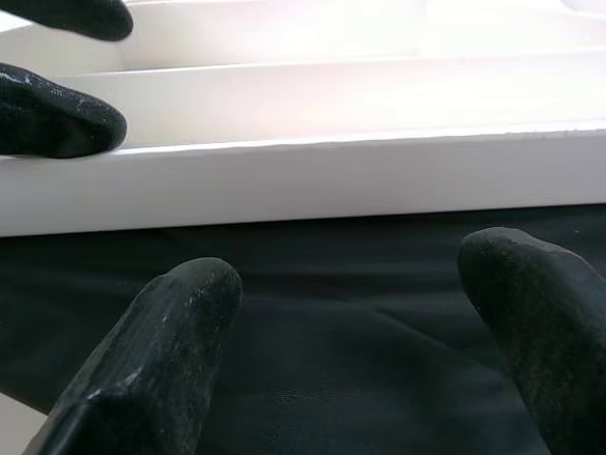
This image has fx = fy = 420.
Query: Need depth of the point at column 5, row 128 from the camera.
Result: 111 mm.
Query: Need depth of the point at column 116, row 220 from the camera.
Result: 149 mm.
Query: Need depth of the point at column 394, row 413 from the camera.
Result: 122 mm.
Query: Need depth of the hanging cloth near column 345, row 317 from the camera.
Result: 137 mm.
